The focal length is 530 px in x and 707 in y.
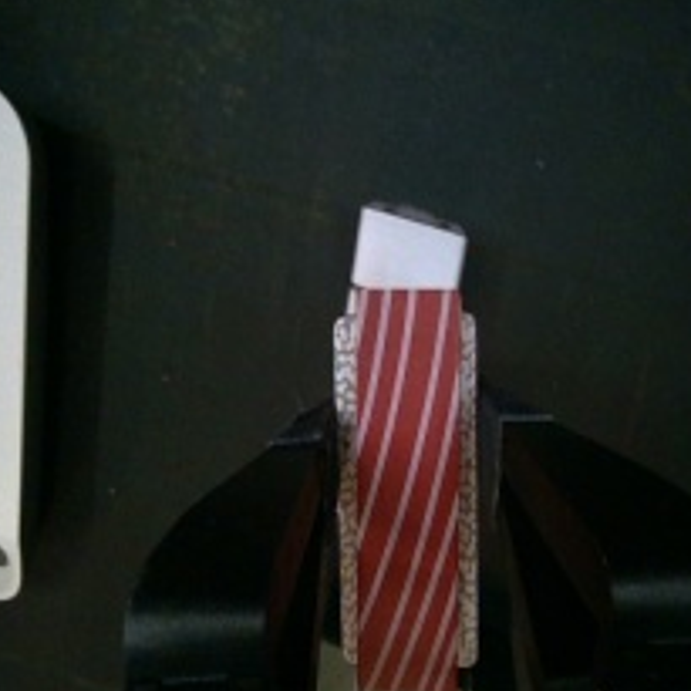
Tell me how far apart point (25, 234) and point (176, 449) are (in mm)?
91

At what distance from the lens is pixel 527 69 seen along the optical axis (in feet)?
0.65

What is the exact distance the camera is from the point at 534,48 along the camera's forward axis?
195 millimetres

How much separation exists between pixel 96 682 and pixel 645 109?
1.069 ft

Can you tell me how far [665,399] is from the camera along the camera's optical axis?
207 millimetres

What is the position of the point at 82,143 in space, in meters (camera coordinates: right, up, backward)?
(-0.112, 0.065, -0.233)

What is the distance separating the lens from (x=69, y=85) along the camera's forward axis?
0.755ft

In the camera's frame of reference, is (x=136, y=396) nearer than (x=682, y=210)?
No

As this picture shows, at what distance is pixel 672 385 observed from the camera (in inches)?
8.11

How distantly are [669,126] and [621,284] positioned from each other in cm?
4.7

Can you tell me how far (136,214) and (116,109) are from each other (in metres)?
0.03

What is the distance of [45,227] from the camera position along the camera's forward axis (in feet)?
0.76

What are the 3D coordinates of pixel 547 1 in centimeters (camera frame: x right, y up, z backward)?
(7.5, 9.6, -19.2)

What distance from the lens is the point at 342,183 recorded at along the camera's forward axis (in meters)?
0.22

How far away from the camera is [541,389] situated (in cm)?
21.6

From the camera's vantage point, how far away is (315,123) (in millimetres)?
214

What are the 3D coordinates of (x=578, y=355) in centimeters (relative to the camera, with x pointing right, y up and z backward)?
(9.5, -0.3, -21.1)

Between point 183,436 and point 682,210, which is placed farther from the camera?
point 183,436

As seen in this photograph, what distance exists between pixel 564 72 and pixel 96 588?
27.8cm

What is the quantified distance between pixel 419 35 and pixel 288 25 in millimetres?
52
